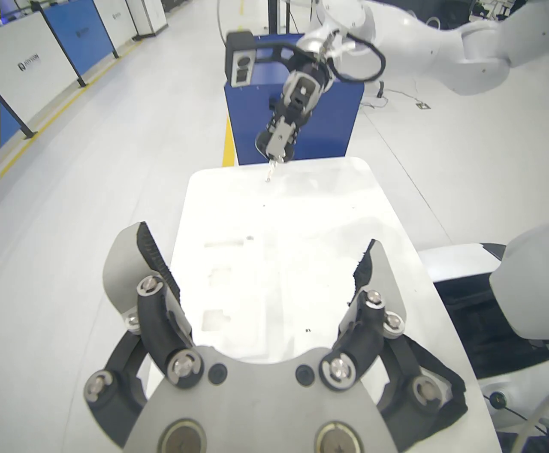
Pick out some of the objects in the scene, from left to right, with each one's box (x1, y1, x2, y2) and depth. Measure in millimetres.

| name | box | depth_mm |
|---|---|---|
| blue partition panel | [44, 0, 113, 75] | 2826 |
| white partition panel | [127, 0, 153, 35] | 4083 |
| white partition panel | [144, 0, 167, 33] | 4402 |
| blue partition panel | [225, 35, 364, 165] | 677 |

